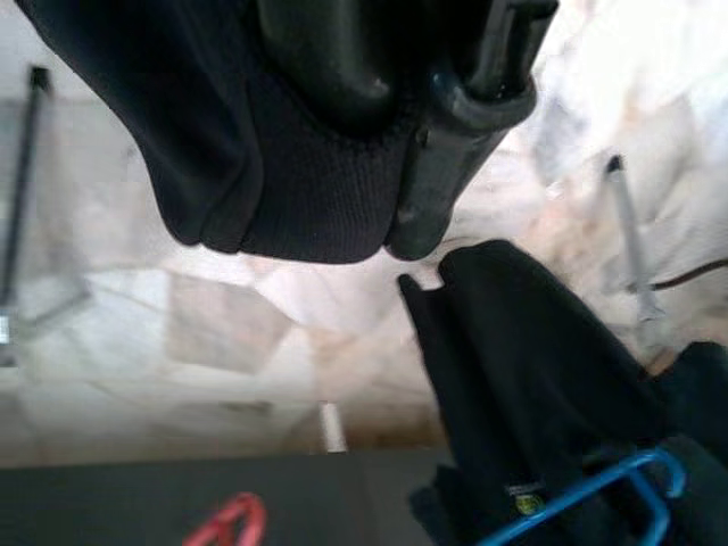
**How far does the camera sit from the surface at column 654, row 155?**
The camera's distance to the surface at column 654, row 155 comes out to 103.3 cm.

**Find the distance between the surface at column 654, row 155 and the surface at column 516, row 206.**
The surface at column 516, row 206 lies at a distance from the surface at column 654, row 155 of about 34.9 cm.

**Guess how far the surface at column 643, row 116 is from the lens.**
From the viewpoint of this photo, the surface at column 643, row 116 is 96.0 cm away.

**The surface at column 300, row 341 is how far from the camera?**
The range from the camera to the surface at column 300, row 341 is 110.9 cm.

